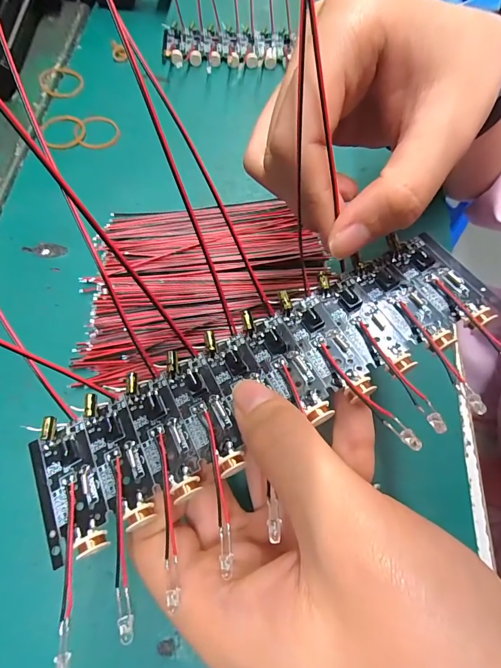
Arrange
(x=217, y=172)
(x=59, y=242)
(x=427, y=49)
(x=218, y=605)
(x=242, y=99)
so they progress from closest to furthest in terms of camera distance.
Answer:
(x=218, y=605), (x=427, y=49), (x=59, y=242), (x=217, y=172), (x=242, y=99)

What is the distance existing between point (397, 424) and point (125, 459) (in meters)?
0.09

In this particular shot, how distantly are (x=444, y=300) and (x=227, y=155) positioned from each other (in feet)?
0.68

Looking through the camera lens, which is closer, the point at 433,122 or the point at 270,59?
the point at 433,122

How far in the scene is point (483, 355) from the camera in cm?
32.7

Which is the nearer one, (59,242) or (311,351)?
(311,351)

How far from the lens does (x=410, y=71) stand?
0.12 m

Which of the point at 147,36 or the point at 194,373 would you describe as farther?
the point at 147,36

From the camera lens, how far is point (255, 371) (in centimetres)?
12.9

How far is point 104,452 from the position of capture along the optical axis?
122 mm

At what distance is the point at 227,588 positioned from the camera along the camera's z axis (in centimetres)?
9.3

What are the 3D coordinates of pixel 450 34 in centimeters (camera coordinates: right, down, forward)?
(6.3, -9.5, 11.7)

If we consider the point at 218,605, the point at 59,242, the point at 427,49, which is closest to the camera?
the point at 218,605

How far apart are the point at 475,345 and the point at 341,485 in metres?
0.32

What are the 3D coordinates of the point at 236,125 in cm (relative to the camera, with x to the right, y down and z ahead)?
(-1.1, -16.2, 28.6)

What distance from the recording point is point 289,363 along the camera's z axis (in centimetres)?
12.8

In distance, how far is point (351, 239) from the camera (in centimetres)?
12.6

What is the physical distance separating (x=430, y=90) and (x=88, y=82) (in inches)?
11.18

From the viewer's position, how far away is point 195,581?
0.10 m

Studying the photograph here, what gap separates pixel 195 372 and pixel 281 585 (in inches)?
2.71

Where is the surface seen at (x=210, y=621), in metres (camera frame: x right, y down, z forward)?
(-0.010, 0.070, 0.089)

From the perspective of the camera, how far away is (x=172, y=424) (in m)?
0.12

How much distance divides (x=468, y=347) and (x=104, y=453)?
0.34 meters
